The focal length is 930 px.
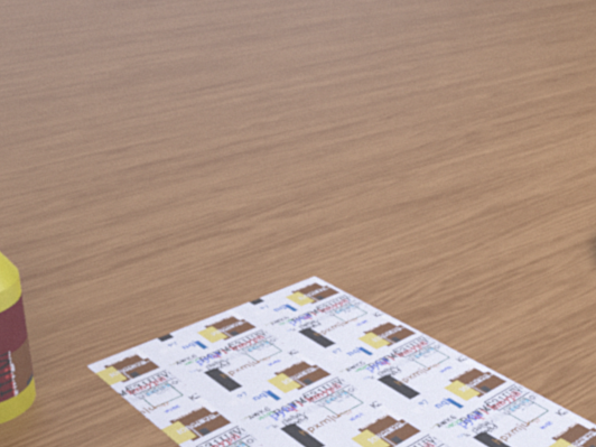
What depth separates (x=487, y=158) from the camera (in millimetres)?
1036

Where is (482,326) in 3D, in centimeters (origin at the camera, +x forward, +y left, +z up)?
(69.6, -13.9, -7.8)

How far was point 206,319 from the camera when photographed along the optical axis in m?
0.710

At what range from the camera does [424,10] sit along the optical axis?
1.826 m

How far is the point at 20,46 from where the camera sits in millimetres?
1559

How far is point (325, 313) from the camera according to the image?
2.353 feet

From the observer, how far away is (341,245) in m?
0.829

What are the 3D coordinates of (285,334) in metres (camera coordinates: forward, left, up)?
(0.689, 0.009, -0.082)

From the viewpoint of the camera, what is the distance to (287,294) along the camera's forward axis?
2.449 feet

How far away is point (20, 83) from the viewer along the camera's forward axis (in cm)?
134.3

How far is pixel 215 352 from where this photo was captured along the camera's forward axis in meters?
0.667
